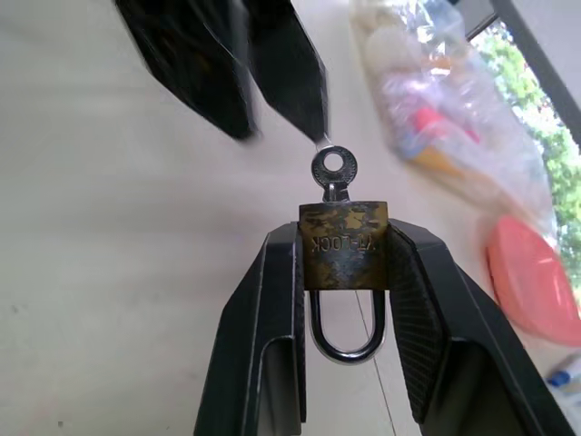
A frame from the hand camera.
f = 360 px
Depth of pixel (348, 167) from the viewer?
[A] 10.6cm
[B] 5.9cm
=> A
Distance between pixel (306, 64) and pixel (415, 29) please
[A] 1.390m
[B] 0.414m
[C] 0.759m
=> B
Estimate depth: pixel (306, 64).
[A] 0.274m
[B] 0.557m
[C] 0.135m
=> C
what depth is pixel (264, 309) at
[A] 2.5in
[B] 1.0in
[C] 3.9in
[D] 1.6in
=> A
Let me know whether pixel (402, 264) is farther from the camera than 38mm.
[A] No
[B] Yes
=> B
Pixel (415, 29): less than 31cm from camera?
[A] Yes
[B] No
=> B
